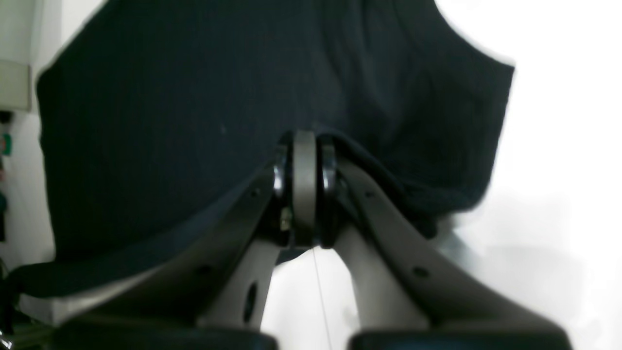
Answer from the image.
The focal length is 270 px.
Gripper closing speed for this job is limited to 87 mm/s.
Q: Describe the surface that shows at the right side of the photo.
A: It is a plain, bright white surface.
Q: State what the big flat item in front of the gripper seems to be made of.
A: Fabric
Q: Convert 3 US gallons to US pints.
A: 3 US gallons is equal to 24 US pints.
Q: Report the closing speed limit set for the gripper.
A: 87 mm/s
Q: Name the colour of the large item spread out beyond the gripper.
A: It is black, or a very dark navy.
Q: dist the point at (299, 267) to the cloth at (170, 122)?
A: approx. 23.8 centimeters
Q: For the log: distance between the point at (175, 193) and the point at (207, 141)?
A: approx. 8.3 centimeters
